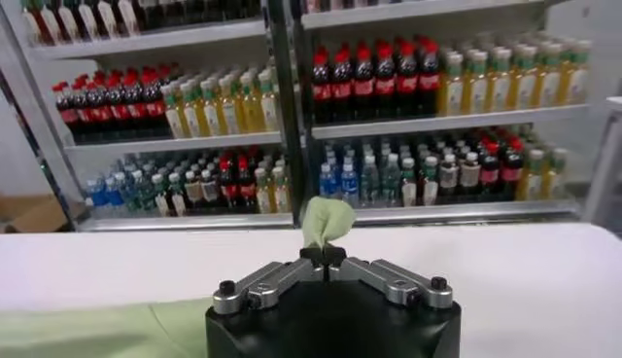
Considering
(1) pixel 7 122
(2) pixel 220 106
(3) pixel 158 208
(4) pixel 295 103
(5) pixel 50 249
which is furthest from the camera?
(1) pixel 7 122

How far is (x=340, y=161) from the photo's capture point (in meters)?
1.28

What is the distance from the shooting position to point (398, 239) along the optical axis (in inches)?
16.23

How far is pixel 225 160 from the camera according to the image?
1.29 metres

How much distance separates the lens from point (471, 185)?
1.15 m

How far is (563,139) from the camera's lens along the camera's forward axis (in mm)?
1185

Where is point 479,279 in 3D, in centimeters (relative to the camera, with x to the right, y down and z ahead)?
(17.3, 10.1, 33.6)

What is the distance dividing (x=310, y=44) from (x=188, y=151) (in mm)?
742

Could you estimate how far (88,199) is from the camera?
1369mm

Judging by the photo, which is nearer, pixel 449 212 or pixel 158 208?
pixel 449 212

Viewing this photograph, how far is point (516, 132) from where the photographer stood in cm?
122.3

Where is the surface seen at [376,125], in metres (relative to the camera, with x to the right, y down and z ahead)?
(0.210, -0.192, 1.092)

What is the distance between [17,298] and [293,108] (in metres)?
0.80

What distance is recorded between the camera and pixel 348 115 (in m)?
1.13

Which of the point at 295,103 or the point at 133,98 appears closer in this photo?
the point at 295,103

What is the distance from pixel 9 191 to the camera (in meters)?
2.22

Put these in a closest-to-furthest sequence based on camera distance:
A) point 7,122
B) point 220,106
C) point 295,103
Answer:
point 295,103 → point 220,106 → point 7,122

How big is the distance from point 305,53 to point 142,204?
912 mm

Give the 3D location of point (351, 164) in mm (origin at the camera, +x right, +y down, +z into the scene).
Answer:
(136, -67, 1200)

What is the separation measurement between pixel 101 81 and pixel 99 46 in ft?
0.58

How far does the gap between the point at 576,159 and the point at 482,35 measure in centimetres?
58.2

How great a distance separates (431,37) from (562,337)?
1253 mm
